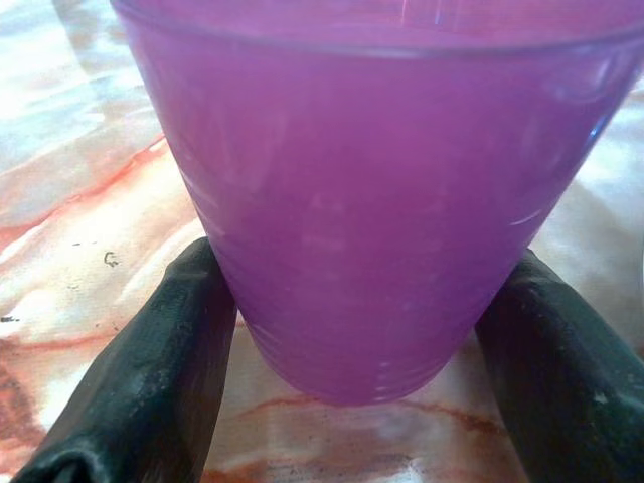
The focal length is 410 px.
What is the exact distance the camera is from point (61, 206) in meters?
0.162

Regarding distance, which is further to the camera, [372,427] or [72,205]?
[72,205]

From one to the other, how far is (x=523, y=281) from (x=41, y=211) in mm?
172

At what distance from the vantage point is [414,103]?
2.06 inches

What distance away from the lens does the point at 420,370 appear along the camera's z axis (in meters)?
0.088

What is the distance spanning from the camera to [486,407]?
0.311 feet

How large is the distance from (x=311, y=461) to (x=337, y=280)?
0.054 m

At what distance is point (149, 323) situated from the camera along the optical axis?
62 mm

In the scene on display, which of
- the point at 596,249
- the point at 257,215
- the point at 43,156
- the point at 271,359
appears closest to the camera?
the point at 257,215

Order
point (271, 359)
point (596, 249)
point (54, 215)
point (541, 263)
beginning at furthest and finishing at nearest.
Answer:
point (54, 215)
point (596, 249)
point (271, 359)
point (541, 263)

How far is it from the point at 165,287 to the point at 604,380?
67 mm

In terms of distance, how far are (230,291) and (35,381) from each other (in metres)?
0.070

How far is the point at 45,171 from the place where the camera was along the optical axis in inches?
7.12

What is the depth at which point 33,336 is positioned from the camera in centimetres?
11.8

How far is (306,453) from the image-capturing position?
3.56 inches

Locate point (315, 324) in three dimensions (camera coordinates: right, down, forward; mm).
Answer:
(-2, 14, 67)

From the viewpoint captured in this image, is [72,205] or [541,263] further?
[72,205]

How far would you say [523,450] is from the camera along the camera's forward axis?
0.068m

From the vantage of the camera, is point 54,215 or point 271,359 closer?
point 271,359

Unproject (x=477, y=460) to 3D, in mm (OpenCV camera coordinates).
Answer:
(32, 48, 88)

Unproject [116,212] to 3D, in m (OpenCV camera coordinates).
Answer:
(-0.082, -0.009, 0.158)

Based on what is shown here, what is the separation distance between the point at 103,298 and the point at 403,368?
0.097 m

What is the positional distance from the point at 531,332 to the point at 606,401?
0.014 m
